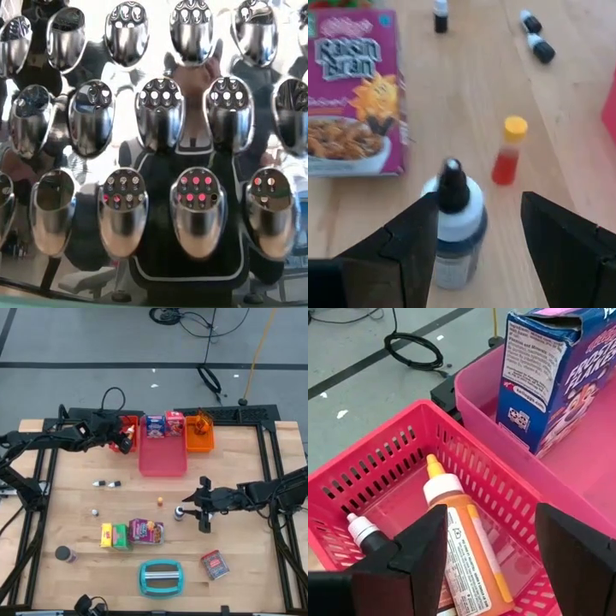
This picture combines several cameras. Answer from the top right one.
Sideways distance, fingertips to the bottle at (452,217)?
1.0 cm to the left

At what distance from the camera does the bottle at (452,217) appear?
approx. 11.3 cm

